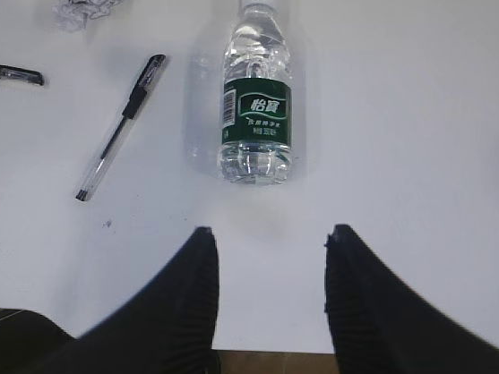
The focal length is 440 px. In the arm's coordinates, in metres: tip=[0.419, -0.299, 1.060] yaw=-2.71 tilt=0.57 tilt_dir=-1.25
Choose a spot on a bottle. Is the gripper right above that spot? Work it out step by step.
Bottle: at (256, 130)
Going straight down, the gripper lands at: (244, 217)
Gap right in the picture ≈ 0.009 m
Gap up in the picture ≈ 0.071 m
Picture right, in the arm's axes = (cos(yaw), sin(yaw)) = (cos(-2.71), sin(-2.71)) = (-0.908, -0.418)
Picture up, in the arm's axes = (-sin(yaw), cos(yaw)) = (0.418, -0.908)
Move = gap right * picture right + gap up * picture up = 0.009 * (-0.908, -0.418) + 0.071 * (0.418, -0.908) = (0.022, -0.068) m
New position = tip + move = (0.419, -0.299) + (0.022, -0.068) = (0.441, -0.367) m
Length of the move = sqrt(0.022^2 + (-0.068)^2) = 0.071 m
Lined up (within 0.02 m)? 0.071 >= 0.02, so no
